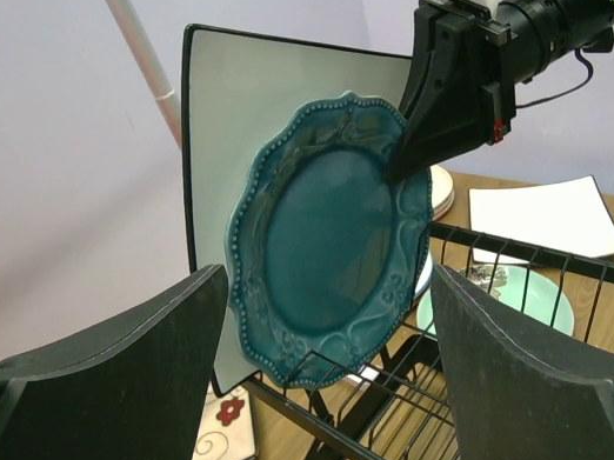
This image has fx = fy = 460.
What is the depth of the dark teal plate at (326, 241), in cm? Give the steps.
Actual size ≈ 19.3 cm
Edges: (282, 384), (373, 97)
Apparent size = √((373 − 282)² + (384 − 97)²) = 301 px
Distance = focal length × actual size / apparent size = 460 × 19.3 / 301 = 29.5 cm
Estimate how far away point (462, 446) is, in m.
0.113
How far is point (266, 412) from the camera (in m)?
0.572
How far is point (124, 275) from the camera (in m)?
0.665
